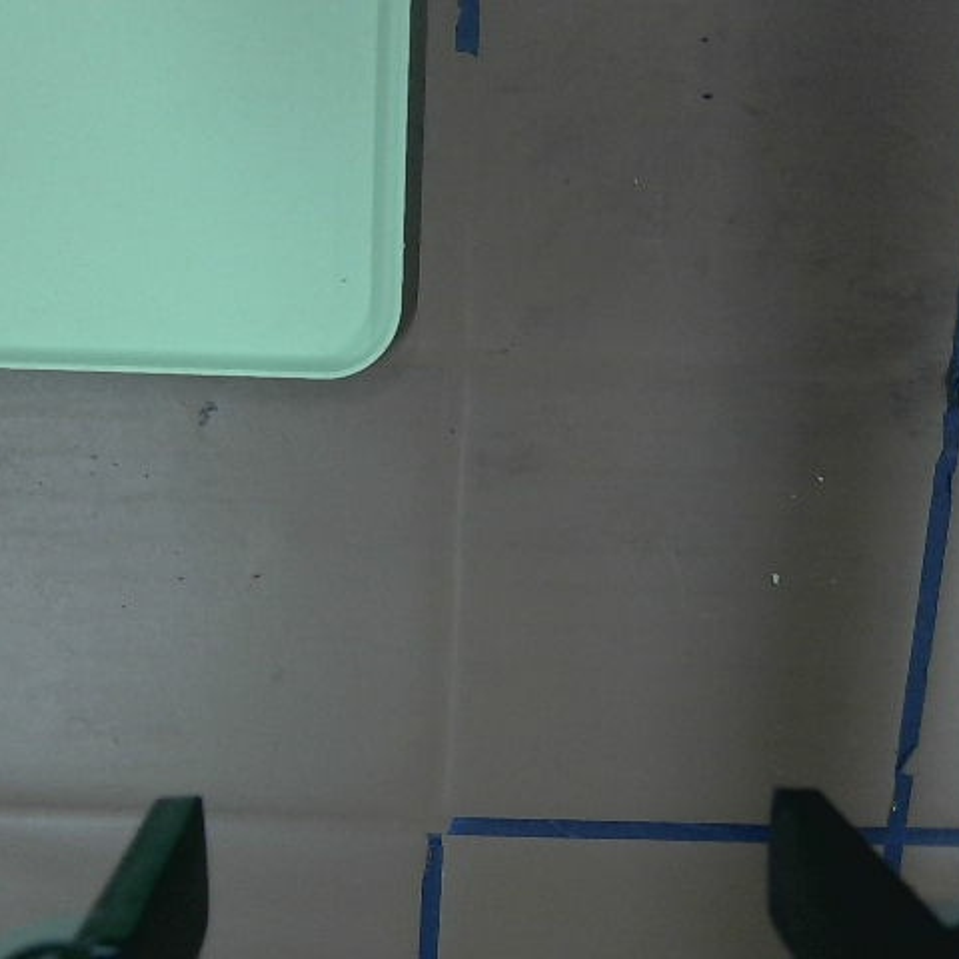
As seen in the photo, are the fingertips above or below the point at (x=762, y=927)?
Above

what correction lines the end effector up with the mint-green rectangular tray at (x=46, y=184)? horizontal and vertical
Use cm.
Left: 17.8cm; up: 16.1cm

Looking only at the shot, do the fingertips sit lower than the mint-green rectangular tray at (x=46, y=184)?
Yes

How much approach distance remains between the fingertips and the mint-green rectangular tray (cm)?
Approx. 27.6cm

